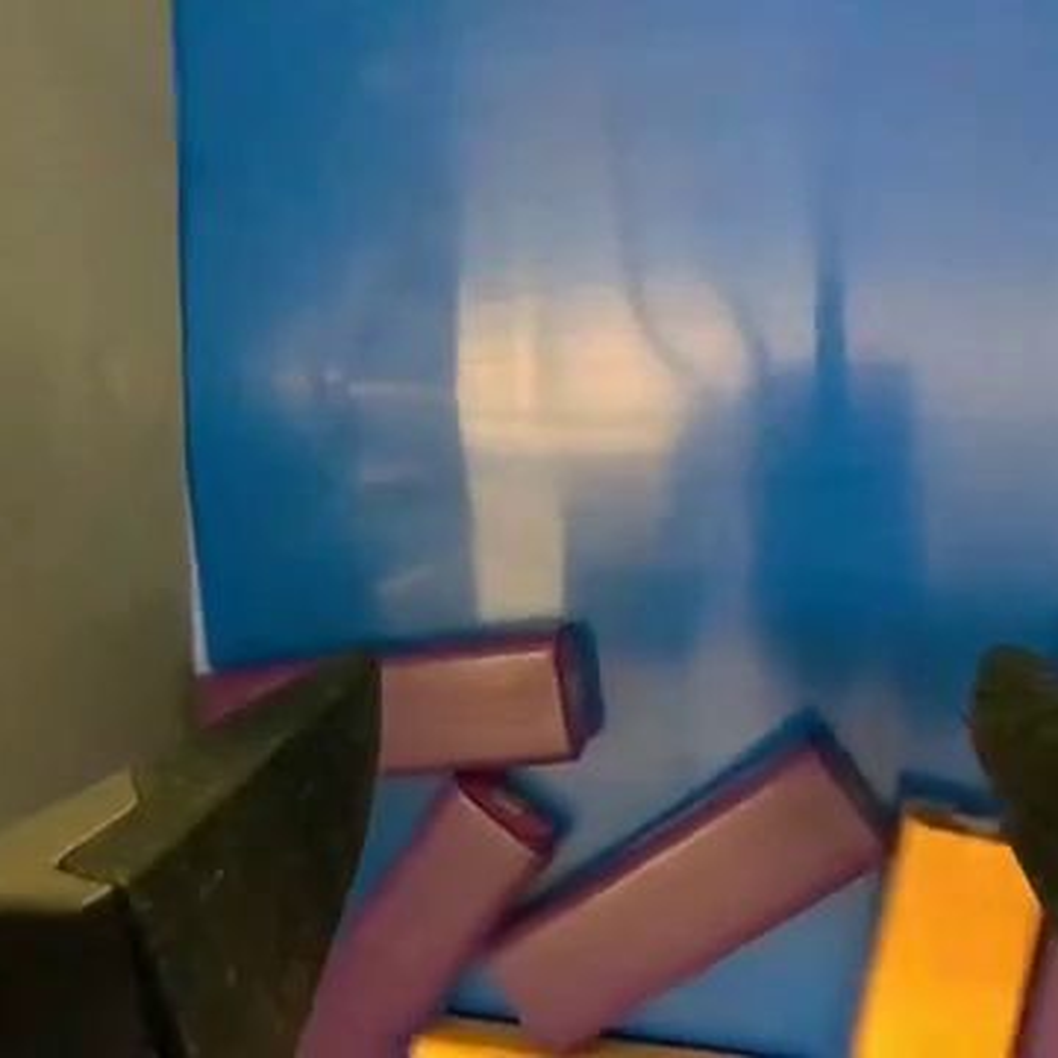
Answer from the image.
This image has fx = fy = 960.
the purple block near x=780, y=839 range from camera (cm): 17.0
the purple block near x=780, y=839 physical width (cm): 2.5
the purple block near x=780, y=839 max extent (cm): 7.7
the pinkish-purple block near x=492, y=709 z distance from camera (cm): 17.8
